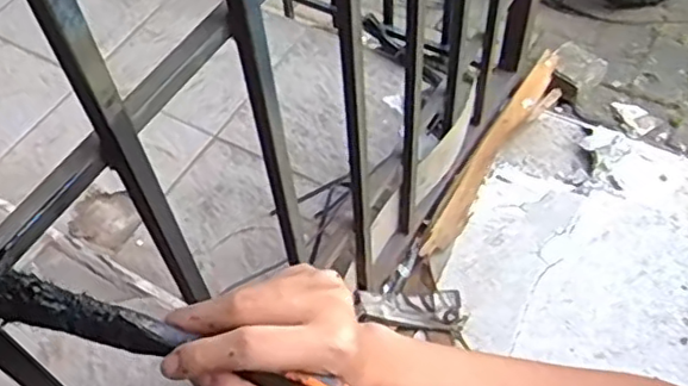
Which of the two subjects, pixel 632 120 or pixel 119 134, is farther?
pixel 632 120

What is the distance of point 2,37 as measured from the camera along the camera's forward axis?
1307 mm

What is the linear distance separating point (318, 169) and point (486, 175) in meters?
0.26

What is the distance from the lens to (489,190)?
1050 millimetres

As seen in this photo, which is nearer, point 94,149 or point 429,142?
point 94,149

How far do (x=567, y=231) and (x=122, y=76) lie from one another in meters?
0.81

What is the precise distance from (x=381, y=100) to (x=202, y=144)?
0.994ft

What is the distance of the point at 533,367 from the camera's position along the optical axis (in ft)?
1.41

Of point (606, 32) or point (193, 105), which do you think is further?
point (606, 32)

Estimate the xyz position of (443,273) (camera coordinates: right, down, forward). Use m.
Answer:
(0.132, 0.107, 0.953)

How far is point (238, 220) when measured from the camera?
1.07m

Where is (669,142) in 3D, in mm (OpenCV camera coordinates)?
(586, -91, 1303)

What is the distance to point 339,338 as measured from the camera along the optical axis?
320mm

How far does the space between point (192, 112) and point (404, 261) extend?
0.46 meters

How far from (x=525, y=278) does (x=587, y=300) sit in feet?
0.26

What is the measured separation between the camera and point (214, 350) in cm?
30.8

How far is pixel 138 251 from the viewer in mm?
1054

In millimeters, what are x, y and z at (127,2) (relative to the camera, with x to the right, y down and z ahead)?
(-410, -360, 1330)

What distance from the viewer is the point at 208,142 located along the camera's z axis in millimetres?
1152

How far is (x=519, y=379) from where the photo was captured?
416mm

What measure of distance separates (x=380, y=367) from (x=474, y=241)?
0.64m

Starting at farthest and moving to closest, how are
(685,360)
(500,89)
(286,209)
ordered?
1. (500,89)
2. (685,360)
3. (286,209)

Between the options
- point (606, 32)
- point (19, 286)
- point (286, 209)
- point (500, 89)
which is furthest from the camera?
point (606, 32)
